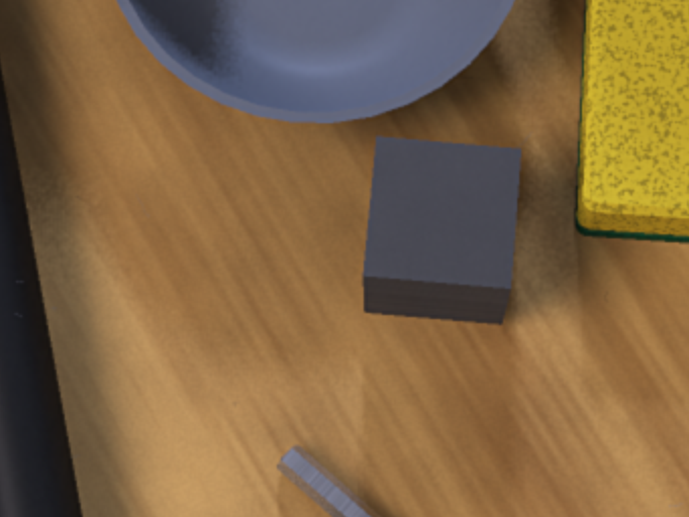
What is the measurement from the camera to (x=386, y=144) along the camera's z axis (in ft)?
1.580

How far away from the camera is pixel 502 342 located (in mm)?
505

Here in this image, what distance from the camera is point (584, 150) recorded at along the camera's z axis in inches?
19.49

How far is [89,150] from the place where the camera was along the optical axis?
0.522 meters

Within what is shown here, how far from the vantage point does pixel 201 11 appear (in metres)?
0.525

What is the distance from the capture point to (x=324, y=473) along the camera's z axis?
490 millimetres

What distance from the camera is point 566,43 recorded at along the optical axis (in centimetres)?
52.8

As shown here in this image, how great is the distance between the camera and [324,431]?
0.499 metres

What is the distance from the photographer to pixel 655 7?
0.504 m
